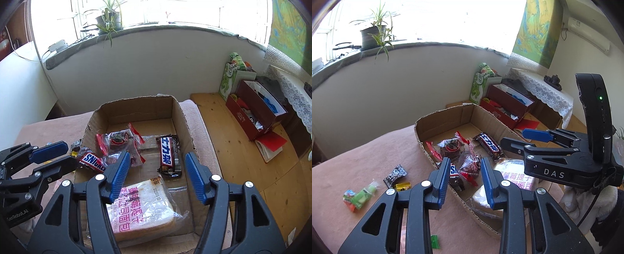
<question>Camera-wise, the pink cloth at [370, 154] or pixel [393, 107], which is closer?</question>
<answer>the pink cloth at [370, 154]</answer>
<question>Okay, pixel [402, 154] versus pixel [468, 66]: which one's closer to the camera?</question>
<answer>pixel [402, 154]</answer>
<question>quick q: pixel [508, 168] under 10 cm from the cam?</question>
<answer>no</answer>
<question>In this image, which is closer: pixel [381, 89] or pixel [385, 216]?</question>
<answer>pixel [385, 216]</answer>
